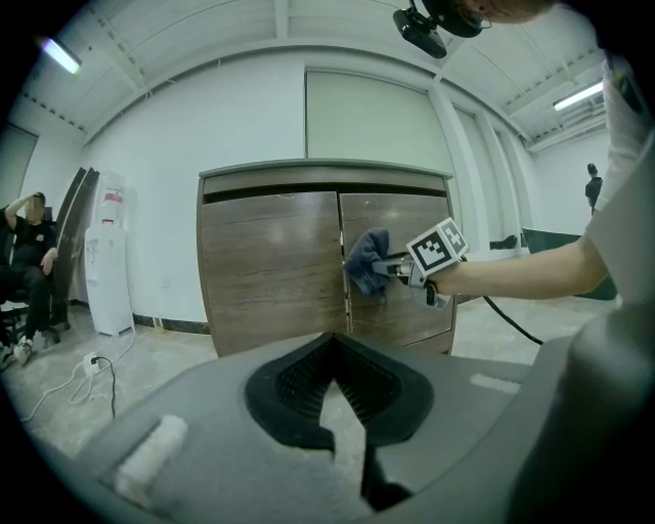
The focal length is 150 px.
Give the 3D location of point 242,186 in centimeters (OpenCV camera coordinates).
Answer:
(-21.6, -18.2, 33.8)

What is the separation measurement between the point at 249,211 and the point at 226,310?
0.831ft

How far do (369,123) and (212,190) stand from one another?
1416mm

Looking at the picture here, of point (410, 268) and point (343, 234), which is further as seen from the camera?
point (343, 234)

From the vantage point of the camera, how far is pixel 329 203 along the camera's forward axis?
367mm

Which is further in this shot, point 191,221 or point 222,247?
point 191,221

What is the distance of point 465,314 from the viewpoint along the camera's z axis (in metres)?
0.823

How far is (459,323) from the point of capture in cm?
74.3

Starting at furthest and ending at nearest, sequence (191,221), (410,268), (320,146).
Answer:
1. (320,146)
2. (191,221)
3. (410,268)

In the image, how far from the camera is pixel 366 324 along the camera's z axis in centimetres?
37.3

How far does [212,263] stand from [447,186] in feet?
2.372

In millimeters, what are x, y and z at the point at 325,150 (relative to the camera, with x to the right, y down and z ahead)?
(-15, -820, 1029)

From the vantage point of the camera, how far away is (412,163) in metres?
1.117

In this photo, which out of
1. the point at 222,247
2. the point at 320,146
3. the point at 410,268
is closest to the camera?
the point at 410,268

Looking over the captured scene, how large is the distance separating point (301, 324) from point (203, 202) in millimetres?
406

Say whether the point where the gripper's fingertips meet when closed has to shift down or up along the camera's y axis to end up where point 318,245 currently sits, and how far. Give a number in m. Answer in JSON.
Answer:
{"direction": "up", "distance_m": 0.086}

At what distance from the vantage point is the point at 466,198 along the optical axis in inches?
44.03

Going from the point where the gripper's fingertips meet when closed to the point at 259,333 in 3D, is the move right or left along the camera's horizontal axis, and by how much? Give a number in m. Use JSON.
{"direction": "left", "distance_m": 0.179}

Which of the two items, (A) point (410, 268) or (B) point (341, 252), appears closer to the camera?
(A) point (410, 268)

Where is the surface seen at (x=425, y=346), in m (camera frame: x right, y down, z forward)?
(0.302, 0.273, 0.393)

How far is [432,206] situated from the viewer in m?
0.392

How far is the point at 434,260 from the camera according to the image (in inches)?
8.61

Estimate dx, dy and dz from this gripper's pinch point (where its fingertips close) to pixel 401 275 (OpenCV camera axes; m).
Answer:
(0.141, -0.019, 0.183)

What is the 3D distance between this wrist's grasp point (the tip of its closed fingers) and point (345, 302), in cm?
26.5

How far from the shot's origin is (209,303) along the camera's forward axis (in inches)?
12.83

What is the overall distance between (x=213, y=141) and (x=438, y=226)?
4.505 feet

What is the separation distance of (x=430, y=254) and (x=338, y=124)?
137.4 centimetres
